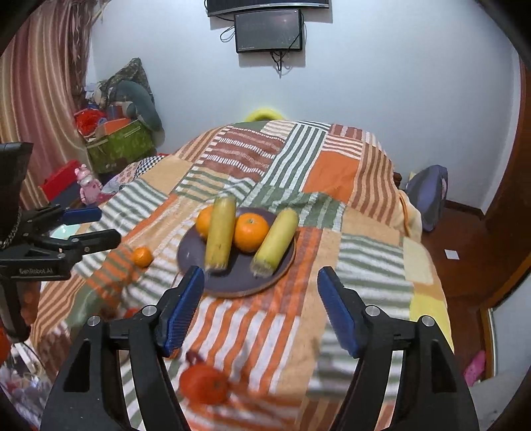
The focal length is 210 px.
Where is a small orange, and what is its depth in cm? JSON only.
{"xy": [251, 229], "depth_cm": 30.8}
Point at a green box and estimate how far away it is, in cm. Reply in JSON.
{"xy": [128, 144], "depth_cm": 124.1}
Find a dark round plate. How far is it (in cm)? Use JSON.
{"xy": [236, 281], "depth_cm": 28.3}
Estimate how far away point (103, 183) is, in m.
1.358
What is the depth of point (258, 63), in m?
1.004
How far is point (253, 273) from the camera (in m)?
0.294
